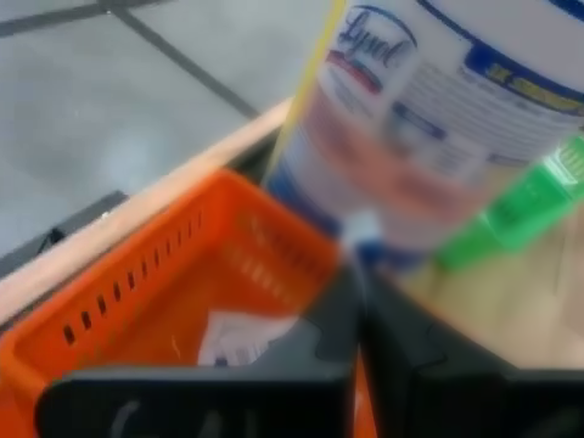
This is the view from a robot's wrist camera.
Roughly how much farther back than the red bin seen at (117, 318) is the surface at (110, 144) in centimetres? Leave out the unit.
119.5

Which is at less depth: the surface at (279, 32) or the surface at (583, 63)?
surface at (583, 63)

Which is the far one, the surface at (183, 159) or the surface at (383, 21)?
surface at (183, 159)

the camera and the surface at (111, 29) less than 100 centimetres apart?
No.

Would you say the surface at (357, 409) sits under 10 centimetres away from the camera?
No.

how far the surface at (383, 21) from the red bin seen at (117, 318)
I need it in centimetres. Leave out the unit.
14.7

